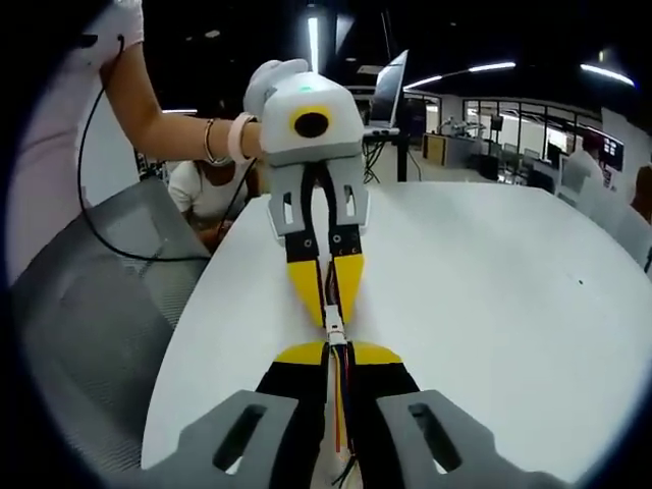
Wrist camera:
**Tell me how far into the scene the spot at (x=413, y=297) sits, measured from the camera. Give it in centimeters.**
22 centimeters

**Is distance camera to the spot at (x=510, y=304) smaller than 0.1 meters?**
no

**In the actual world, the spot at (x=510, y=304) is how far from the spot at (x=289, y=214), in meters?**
0.26 meters

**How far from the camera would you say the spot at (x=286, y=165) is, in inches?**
6 inches

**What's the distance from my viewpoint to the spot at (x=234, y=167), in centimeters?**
68 centimeters

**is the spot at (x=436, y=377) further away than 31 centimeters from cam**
no

